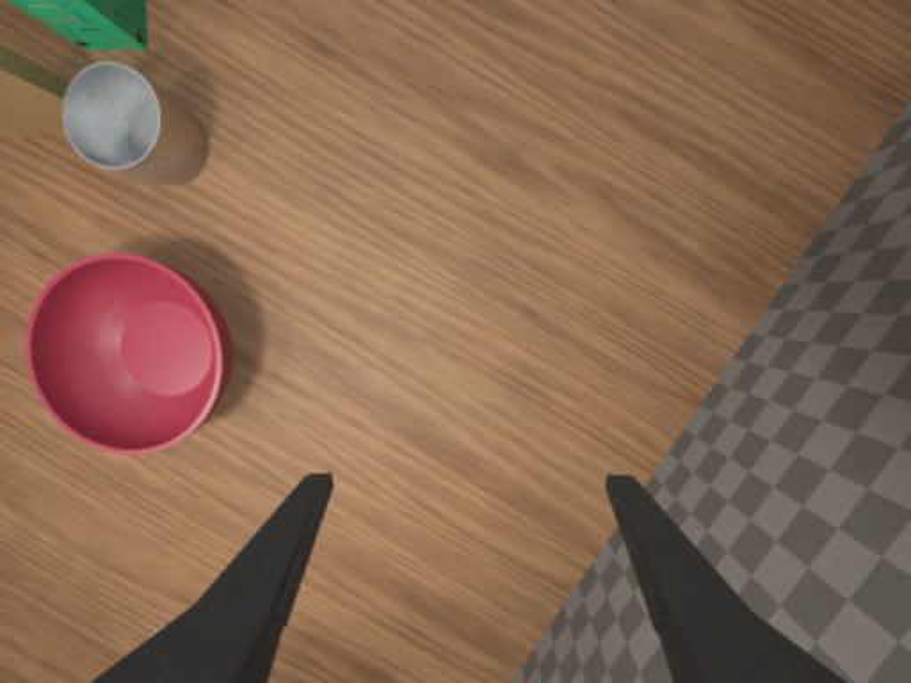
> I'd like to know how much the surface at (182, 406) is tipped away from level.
33°
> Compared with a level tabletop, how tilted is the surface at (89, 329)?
41°
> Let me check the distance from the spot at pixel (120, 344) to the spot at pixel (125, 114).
16.1 cm
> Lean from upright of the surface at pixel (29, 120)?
0°
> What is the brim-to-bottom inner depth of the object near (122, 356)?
4.0 cm
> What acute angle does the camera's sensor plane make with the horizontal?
6°
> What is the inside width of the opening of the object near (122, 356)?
12.5 cm
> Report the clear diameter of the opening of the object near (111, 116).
5.9 cm
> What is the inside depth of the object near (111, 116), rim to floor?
4.6 cm
